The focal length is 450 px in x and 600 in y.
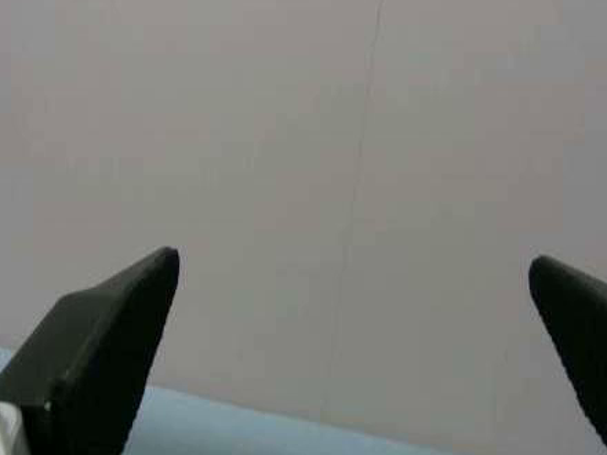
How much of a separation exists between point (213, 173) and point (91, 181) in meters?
0.18

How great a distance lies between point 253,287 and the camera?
2.248 ft

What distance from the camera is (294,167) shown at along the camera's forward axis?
70.5 centimetres

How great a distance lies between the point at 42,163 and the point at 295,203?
374 mm

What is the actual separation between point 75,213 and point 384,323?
0.48 m

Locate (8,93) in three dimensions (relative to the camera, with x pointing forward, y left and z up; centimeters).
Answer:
(66.8, 42.6, 14.5)

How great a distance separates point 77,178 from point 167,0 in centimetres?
24.1

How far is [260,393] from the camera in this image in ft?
2.24

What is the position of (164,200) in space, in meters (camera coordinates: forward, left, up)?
(0.676, 0.206, 0.029)

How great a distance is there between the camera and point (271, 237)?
2.267ft

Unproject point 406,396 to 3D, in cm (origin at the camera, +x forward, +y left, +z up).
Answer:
(71.2, -16.8, -20.6)

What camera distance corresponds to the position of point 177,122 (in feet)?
2.25

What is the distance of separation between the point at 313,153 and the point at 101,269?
1.153ft

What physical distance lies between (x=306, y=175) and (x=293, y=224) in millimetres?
61

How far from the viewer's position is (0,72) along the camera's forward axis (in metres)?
0.67

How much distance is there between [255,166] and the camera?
69.5 centimetres

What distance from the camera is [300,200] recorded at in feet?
2.30

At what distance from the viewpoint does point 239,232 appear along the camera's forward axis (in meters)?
0.69
